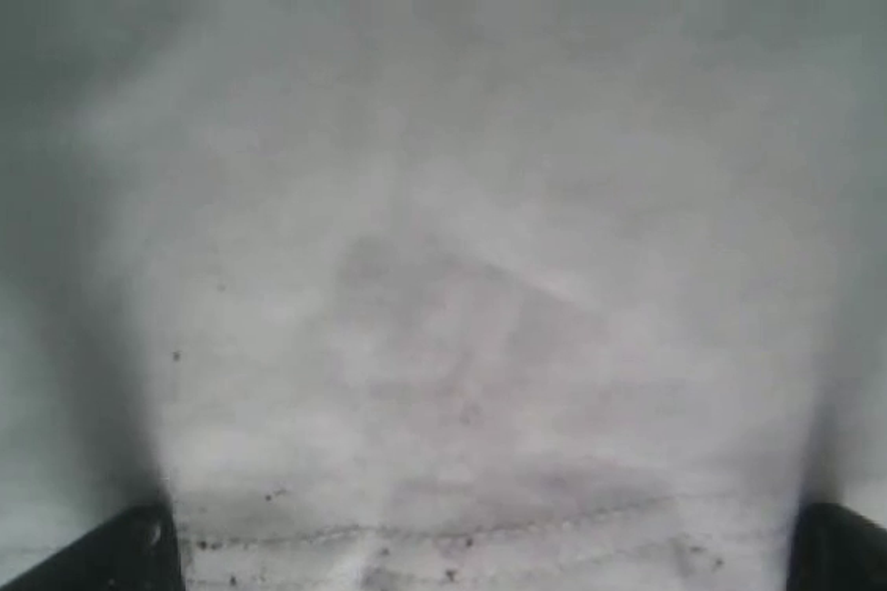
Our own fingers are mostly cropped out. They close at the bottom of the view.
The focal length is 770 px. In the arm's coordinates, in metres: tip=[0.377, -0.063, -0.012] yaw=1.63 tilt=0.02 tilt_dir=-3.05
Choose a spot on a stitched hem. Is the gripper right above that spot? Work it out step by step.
Stitched hem: pixel (455, 550)
Spot straight below the gripper: (491, 557)
Error right in the picture ≈ -0.006 m
Error up in the picture ≈ 0.002 m
Picture right, in the arm's axes = (cos(yaw), sin(yaw)) = (cos(1.63), sin(1.63)) = (-0.059, 0.998)
Picture up, in the arm's axes = (-sin(yaw), cos(yaw)) = (-0.998, -0.059)
Move = error right × picture right + error up × picture up = -0.006 × (-0.059, 0.998) + 0.002 × (-0.998, -0.059) = (-0.002, -0.006) m
Goal = tip + move = (0.377, -0.063) + (-0.002, -0.006) = (0.375, -0.069) m
Distance to move = √((-0.002)² + (-0.006)²) = 0.006 m
Lined up (within 0.02 m)? 0.006 < 0.02, so yes
